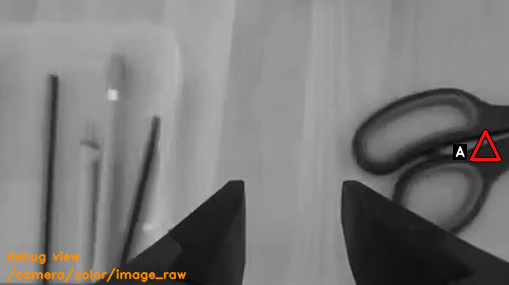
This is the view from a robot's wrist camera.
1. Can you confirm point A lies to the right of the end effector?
yes
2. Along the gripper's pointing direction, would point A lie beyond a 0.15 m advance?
no
